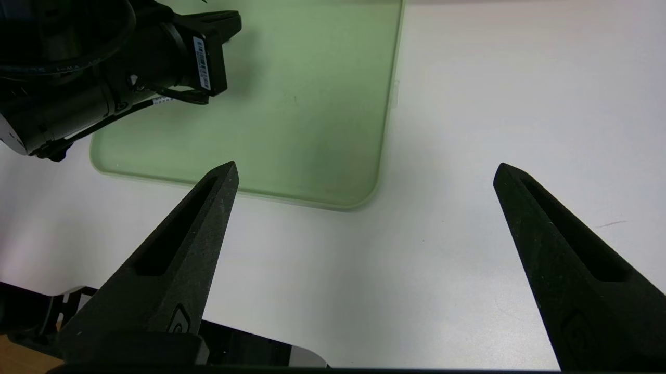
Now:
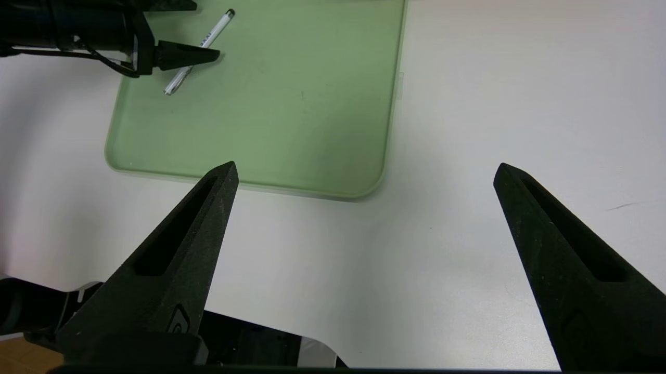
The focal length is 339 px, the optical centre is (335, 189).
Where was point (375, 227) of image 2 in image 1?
[368, 238]
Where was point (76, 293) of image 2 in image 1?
[60, 297]
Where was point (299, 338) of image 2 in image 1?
[290, 347]
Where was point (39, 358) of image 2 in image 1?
[25, 359]
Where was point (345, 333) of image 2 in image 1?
[338, 342]
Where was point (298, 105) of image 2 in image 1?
[292, 110]
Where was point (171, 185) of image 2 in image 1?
[162, 189]
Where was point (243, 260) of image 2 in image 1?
[235, 268]
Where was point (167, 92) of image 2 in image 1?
hidden
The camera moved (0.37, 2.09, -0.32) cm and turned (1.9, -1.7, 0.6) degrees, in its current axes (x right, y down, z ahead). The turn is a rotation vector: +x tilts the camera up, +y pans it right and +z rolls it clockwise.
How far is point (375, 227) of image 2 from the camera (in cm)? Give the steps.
In image 1: (368, 238)
Lens distortion: small
Without the rotation = (368, 238) rotated by (-1.9, 1.7, -0.6) degrees = (379, 249)
Parallax in y = 249 − 227 = 22 px
Pixels from centre = 249 − 189 = 60 px
Depth = (focal length × move down − pixels from centre × move ahead) ÷ parallax = (339 × 2.09 − 60 × (-0.32)) ÷ 22 = (708.51 − (-19.2)) ÷ 22 = 727.71 ÷ 22 = 33.1 cm
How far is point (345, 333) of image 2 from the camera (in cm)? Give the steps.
In image 1: (338, 342)
Lens distortion: small
Without the rotation = (338, 342) rotated by (-1.9, 1.7, -0.6) degrees = (350, 356)
Parallax in y = 356 − 333 = 23 px
Pixels from centre = 356 − 189 = 167 px
Depth = (focal length × move down − pixels from centre × move ahead) ÷ parallax = (339 × 2.09 − 167 × (-0.32)) ÷ 23 = (708.51 − (-53.44)) ÷ 23 = 761.95 ÷ 23 = 33.1 cm
